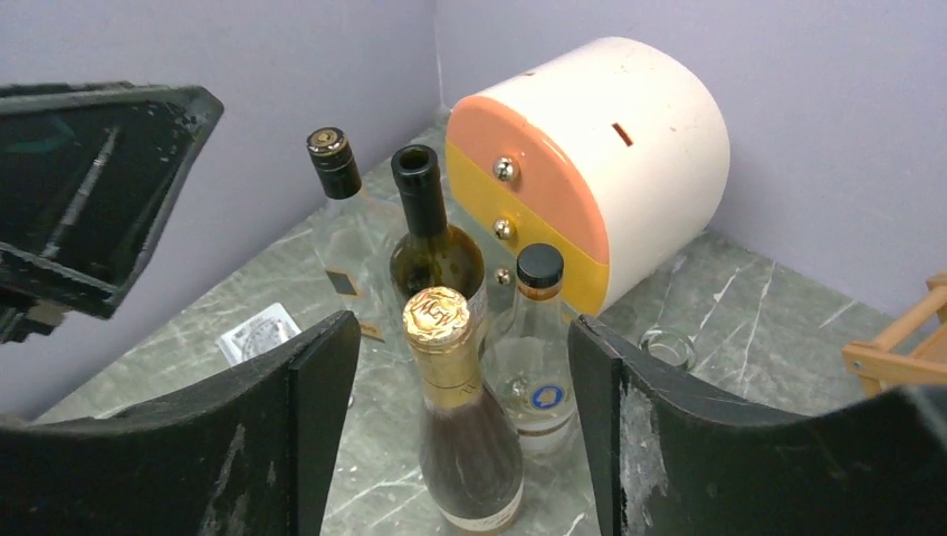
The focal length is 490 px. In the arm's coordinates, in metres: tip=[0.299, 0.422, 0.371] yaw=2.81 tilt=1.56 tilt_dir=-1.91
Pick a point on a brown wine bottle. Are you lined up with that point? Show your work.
Brown wine bottle: pixel (467, 437)
Spot straight below the gripper: (494, 514)
Error right in the picture ~ -0.010 m
Error up in the picture ~ 0.014 m
Picture right, in the arm's axes = (cos(yaw), sin(yaw)) = (cos(2.81), sin(2.81)) = (-0.946, 0.326)
Picture up, in the arm's axes = (-sin(yaw), cos(yaw)) = (-0.326, -0.946)
Move = error right * picture right + error up * picture up = -0.010 * (-0.946, 0.326) + 0.014 * (-0.326, -0.946) = (0.005, -0.017) m
Goal = tip + move = (0.299, 0.422) + (0.005, -0.017) = (0.304, 0.405) m
Distance to move = sqrt(0.005**2 + (-0.017)**2) = 0.018 m
Lined up (within 0.02 m)? 0.018 < 0.02, so yes
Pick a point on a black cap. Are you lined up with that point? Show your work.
Black cap: pixel (541, 266)
Spot straight below the gripper: (494, 514)
Error right in the picture ~ 0.035 m
Error up in the picture ~ 0.104 m
Picture right, in the arm's axes = (cos(yaw), sin(yaw)) = (cos(2.81), sin(2.81)) = (-0.946, 0.326)
Picture up, in the arm's axes = (-sin(yaw), cos(yaw)) = (-0.326, -0.946)
Move = error right * picture right + error up * picture up = 0.035 * (-0.946, 0.326) + 0.104 * (-0.326, -0.946) = (-0.067, -0.087) m
Goal = tip + move = (0.299, 0.422) + (-0.067, -0.087) = (0.232, 0.335) m
Distance to move = sqrt((-0.067)**2 + (-0.087)**2) = 0.110 m
Lined up (within 0.02 m)? 0.110 >= 0.02, so no
